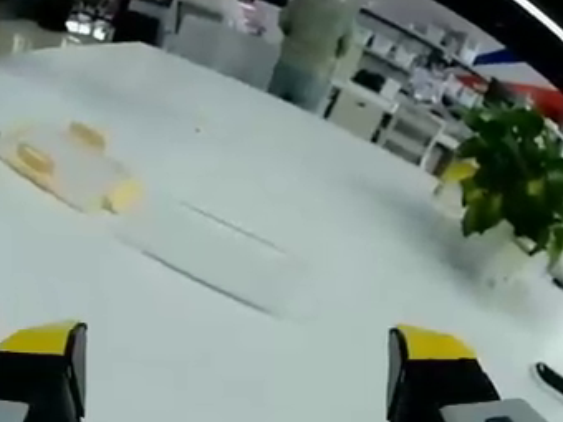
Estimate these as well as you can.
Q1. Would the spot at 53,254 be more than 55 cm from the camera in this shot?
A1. no

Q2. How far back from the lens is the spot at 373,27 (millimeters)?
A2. It's 5169 mm away.

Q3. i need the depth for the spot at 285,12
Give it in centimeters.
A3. Around 243.1 cm.

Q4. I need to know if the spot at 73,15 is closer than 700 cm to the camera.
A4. yes

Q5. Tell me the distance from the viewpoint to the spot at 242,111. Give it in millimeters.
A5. It's roughly 851 mm from the lens.

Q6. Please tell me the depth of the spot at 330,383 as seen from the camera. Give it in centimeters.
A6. 28.4 cm, roughly.

